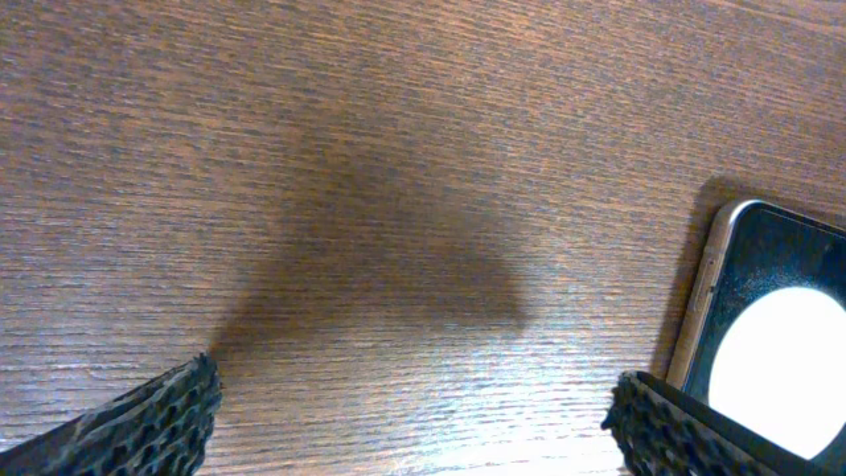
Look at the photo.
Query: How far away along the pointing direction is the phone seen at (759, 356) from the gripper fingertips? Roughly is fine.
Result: About 3 cm, forward only.
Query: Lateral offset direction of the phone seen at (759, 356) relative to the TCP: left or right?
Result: Should be right.
